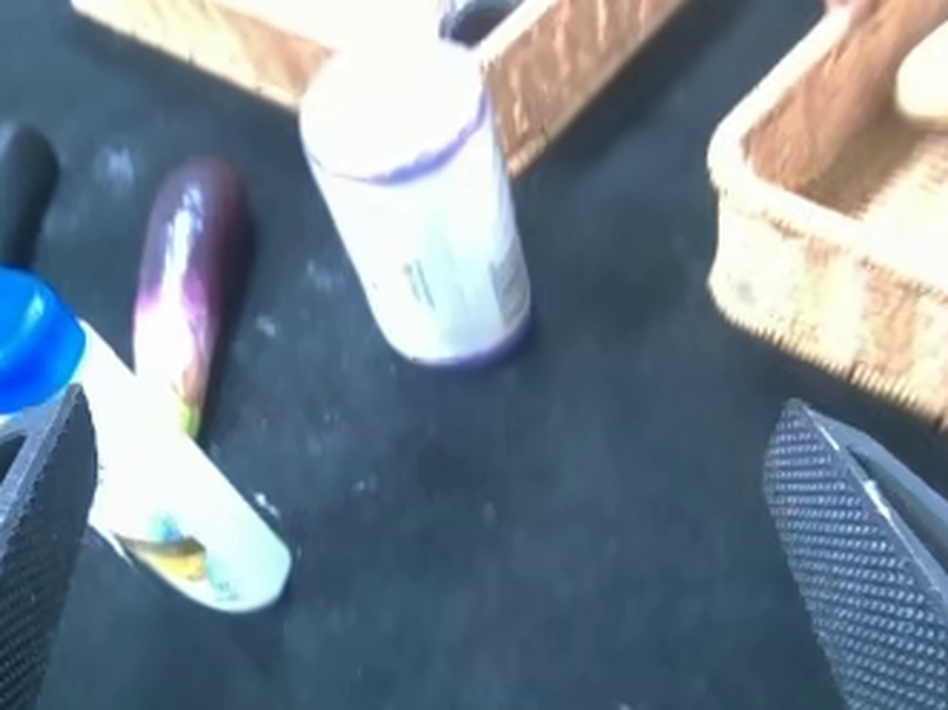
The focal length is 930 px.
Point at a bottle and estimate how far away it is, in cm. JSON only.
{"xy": [1, 347], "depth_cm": 22.9}
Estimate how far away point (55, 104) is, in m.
0.581
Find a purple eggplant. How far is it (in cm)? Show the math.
Location: (199, 233)
Edge pixels: (141, 281), (225, 302)
Size in pixels = sqrt((225 - 141)**2 + (302 - 281)**2) = 87 px
Physical size ~ 3.8 cm
Depth = focal length * physical size / size in pixels = 930 * 3.8 / 87 = 40.6 cm
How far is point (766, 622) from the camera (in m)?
0.299
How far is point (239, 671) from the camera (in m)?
0.350
